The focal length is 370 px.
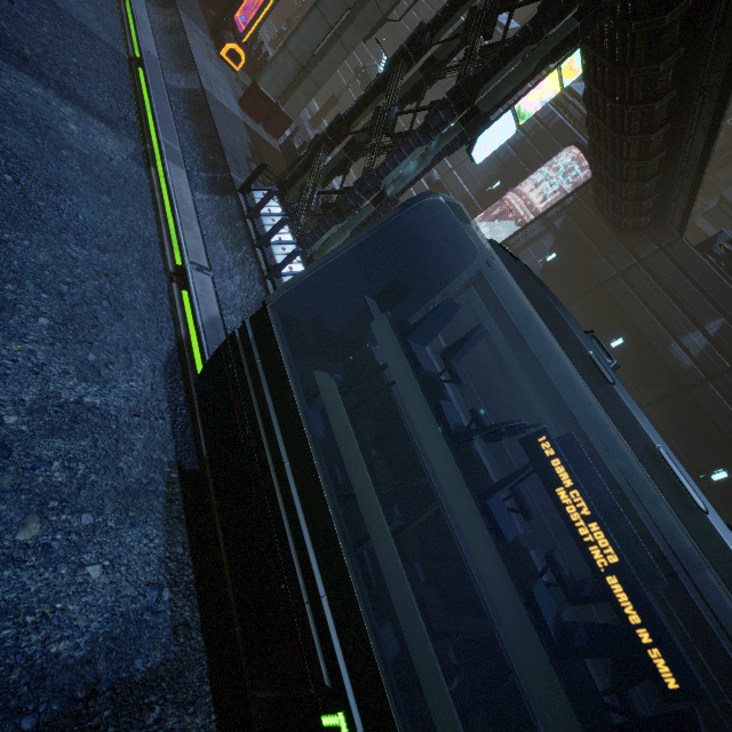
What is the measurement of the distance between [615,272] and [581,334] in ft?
58.5

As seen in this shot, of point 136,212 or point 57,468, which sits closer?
point 57,468

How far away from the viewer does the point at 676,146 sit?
1234cm

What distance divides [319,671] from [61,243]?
27.0 ft

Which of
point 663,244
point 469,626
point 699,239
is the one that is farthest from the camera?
point 699,239

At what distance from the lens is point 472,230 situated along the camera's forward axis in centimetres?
2114

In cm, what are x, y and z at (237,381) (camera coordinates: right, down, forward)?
(-184, 22, 523)

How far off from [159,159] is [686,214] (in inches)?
800

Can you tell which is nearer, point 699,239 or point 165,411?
point 165,411

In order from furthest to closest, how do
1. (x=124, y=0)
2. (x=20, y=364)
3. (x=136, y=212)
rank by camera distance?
(x=124, y=0)
(x=136, y=212)
(x=20, y=364)

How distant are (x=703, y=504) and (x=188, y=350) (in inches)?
321

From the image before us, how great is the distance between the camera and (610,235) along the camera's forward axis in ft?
60.2

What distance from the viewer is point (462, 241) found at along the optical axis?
17.7 feet

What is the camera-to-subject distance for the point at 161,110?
1110 centimetres

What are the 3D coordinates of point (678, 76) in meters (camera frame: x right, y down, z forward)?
(8.61, -7.98, 10.08)

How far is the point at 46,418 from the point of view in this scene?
5.25 metres

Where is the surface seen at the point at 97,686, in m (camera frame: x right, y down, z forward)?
(-3.11, 3.72, 4.25)

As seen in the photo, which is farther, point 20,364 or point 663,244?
point 663,244

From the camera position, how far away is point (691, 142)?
12.6 metres

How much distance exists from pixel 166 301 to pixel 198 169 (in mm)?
6063

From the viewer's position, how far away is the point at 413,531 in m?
5.66

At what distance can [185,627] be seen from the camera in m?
5.23

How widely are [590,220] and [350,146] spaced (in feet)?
46.6
